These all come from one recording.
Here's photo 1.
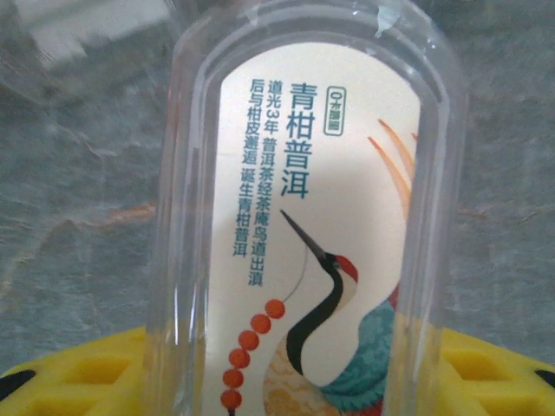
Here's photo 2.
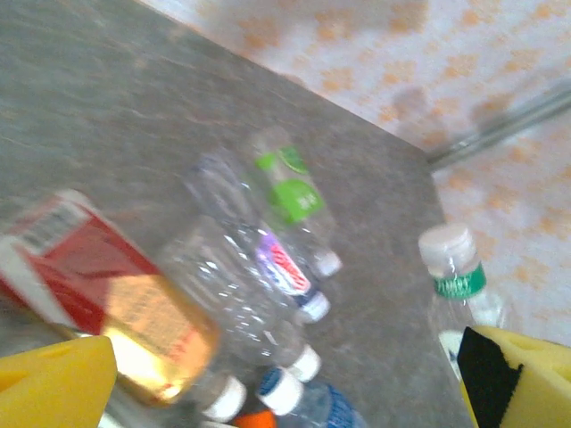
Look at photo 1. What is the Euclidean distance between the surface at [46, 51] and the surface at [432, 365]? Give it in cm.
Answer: They're about 19.7 cm apart.
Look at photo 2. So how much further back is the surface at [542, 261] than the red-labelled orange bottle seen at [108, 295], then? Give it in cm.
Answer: Just about 39.1 cm.
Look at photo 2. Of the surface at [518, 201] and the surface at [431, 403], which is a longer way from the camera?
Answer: The surface at [518, 201] is farther.
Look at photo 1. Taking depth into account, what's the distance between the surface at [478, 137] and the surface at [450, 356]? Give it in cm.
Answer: Looks like 11.6 cm.
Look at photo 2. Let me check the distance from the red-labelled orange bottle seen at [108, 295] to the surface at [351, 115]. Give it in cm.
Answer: That's roughly 49.9 cm.
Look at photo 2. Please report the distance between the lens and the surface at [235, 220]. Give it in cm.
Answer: Depth: 30.1 cm.
